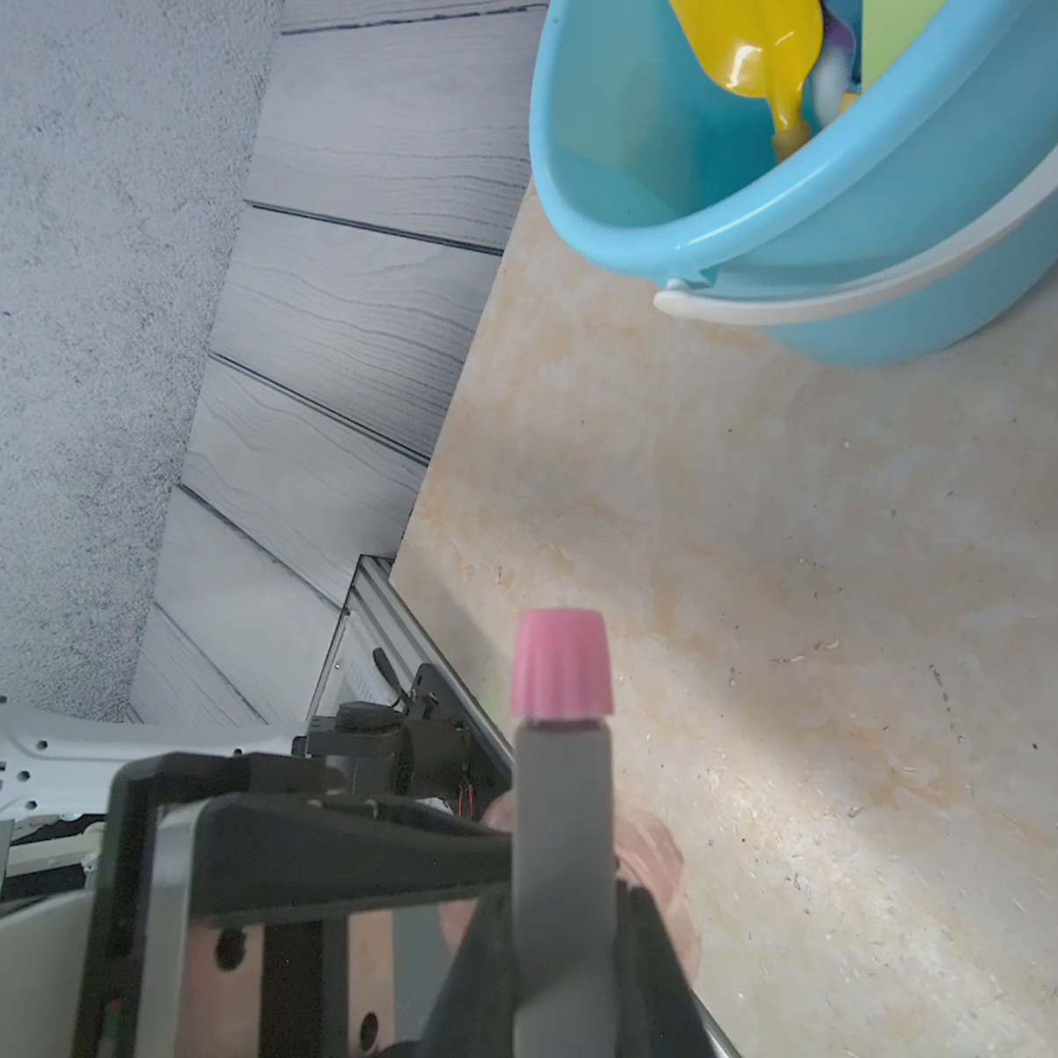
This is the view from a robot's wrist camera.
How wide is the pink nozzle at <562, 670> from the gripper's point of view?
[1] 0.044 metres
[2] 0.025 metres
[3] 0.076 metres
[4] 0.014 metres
4

